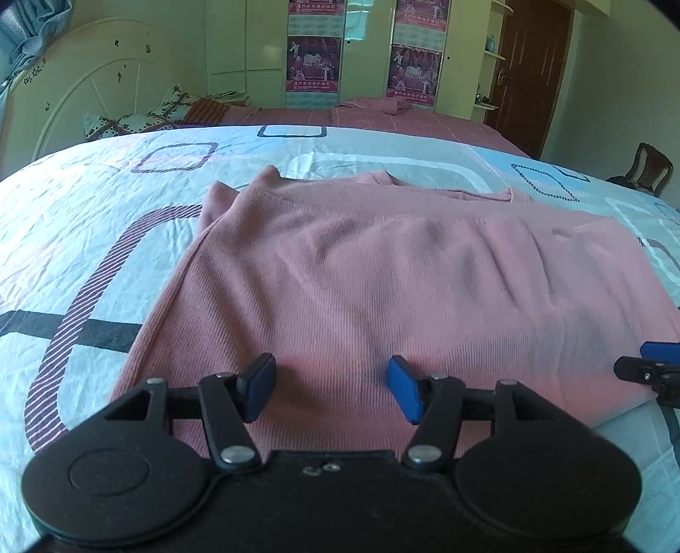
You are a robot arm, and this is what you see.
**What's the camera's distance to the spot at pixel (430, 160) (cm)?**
about 39.6cm

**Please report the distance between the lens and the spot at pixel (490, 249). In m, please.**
about 0.235m

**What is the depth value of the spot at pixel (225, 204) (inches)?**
about 9.8in

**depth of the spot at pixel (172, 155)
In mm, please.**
about 367mm

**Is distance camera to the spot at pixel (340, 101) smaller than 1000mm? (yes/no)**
no

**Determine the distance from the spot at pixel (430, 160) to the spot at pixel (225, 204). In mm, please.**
about 288mm

